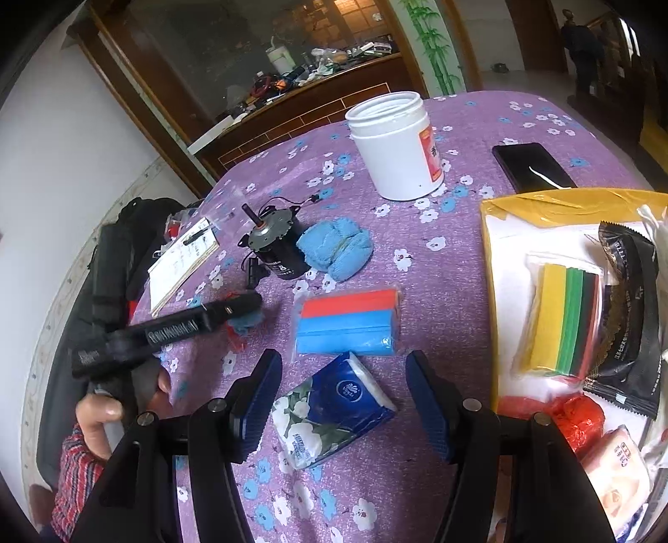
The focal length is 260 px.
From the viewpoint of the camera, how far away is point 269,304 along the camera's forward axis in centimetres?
26.6

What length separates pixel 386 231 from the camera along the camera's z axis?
0.256 m

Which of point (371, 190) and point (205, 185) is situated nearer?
point (371, 190)

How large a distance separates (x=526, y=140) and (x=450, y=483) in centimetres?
40.1

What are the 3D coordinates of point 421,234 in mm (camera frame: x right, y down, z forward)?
(83, -36, 235)

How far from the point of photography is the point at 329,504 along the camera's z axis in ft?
0.395

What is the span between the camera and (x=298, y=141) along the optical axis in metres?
0.560

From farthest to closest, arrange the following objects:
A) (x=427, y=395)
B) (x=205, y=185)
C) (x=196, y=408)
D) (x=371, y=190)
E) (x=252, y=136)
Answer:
(x=205, y=185)
(x=252, y=136)
(x=371, y=190)
(x=196, y=408)
(x=427, y=395)

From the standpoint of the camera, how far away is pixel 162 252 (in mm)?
1095

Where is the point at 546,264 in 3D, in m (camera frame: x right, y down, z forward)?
(0.150, -0.008, 0.139)

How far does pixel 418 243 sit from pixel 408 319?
0.259 feet

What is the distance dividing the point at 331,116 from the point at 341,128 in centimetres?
61.0

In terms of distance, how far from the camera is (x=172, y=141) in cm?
130.0

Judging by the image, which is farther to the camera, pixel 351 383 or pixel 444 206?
pixel 444 206

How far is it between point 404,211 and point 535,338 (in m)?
0.188

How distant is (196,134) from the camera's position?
123.2 centimetres

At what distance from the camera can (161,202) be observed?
125.9 cm

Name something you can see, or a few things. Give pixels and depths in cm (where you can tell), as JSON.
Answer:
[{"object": "purple flowered cloth", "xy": [482, 124], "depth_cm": 31.6}, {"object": "white open tub", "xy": [398, 145], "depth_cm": 22.2}, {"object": "red-and-blue sponge pack", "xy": [348, 322], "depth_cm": 18.2}, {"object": "black packet", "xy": [626, 318]}, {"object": "black phone", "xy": [533, 166], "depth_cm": 21.3}, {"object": "red bag", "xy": [575, 417]}]
